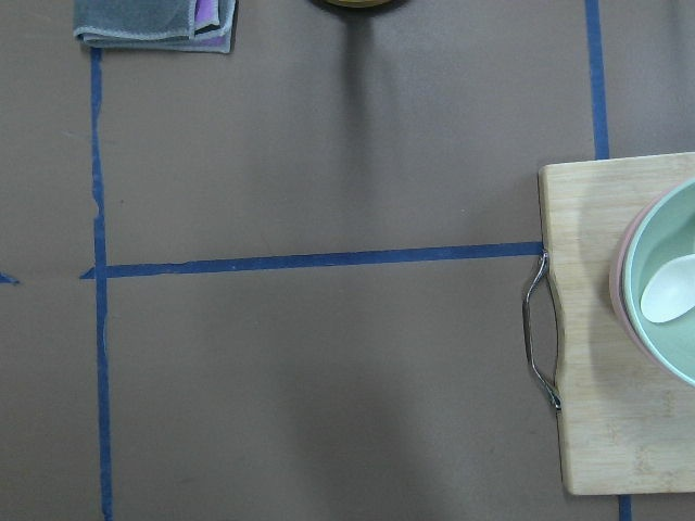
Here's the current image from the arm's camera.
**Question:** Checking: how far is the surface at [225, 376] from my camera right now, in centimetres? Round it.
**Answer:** About 40 cm.

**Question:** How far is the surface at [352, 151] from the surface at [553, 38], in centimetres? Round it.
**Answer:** About 18 cm.

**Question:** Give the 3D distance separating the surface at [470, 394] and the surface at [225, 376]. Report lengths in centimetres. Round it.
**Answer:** About 19 cm.

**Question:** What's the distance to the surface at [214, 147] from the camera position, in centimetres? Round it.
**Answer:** About 41 cm.

